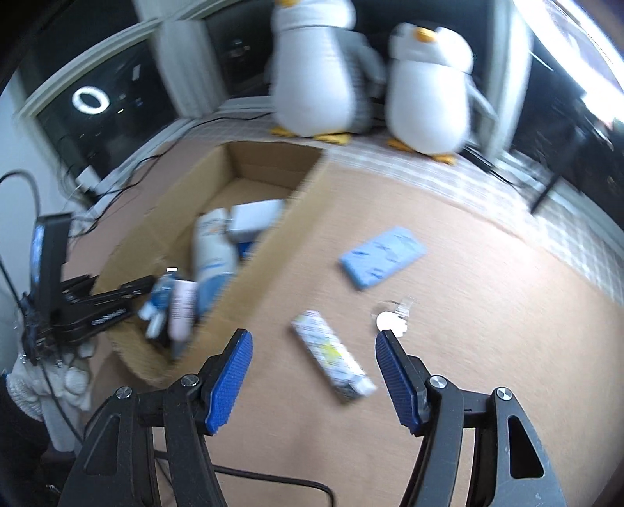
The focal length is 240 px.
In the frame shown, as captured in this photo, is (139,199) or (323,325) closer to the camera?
(323,325)

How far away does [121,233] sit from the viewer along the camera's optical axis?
12.62 inches

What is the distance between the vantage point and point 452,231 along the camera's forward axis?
22.6 cm

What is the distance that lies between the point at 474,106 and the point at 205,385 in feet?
1.283

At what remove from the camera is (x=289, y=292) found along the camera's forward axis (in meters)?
0.218

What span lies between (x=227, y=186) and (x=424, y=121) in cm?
28.4

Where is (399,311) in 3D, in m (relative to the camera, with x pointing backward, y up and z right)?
(-0.194, -0.035, 0.073)

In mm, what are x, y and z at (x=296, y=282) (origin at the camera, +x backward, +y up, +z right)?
(-222, -11, -16)

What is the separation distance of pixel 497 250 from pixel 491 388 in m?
0.146

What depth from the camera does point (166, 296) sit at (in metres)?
0.192

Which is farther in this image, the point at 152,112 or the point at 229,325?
the point at 152,112

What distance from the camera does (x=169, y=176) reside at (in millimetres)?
380

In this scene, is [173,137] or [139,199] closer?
[139,199]

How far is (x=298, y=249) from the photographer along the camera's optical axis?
9.43 inches

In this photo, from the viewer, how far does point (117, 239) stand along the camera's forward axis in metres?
0.315

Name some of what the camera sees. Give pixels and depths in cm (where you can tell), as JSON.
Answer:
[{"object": "cable", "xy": [273, 477]}, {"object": "box", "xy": [273, 257], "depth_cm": 19.7}, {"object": "small white tube", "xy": [332, 355], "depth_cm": 17.5}, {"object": "blue packet", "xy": [382, 257], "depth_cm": 21.6}]

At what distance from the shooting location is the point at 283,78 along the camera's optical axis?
0.285 m

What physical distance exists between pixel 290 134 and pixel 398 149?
183 millimetres
